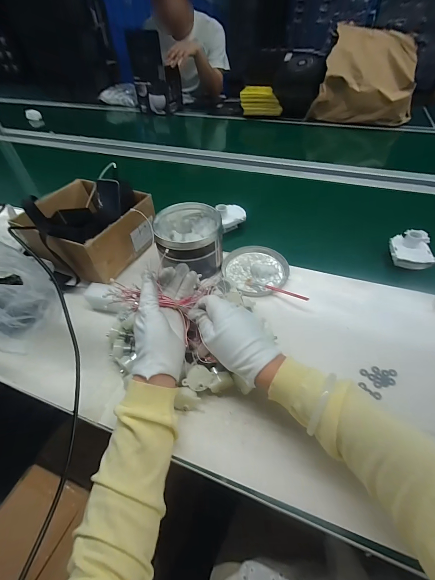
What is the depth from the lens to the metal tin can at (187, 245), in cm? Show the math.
Opposite edges: (201, 203), (201, 279)
Physical size across the view: about 15.2 cm
Apparent size = 279 - 203 = 76 px
Focal length: about 270 px
Distance = focal length * physical size / apparent size = 270 * 15.2 / 76 = 54.0 cm
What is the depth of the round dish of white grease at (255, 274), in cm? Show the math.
Opposite edges: (221, 270), (290, 270)
Physical size across the view: about 13.9 cm
Apparent size = 290 - 221 = 69 px
Distance = focal length * physical size / apparent size = 270 * 13.9 / 69 = 54.4 cm
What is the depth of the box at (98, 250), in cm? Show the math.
Opposite edges: (11, 220), (152, 220)
Physical size across the view: about 29.5 cm
Apparent size = 152 - 11 = 141 px
Distance = focal length * physical size / apparent size = 270 * 29.5 / 141 = 56.5 cm
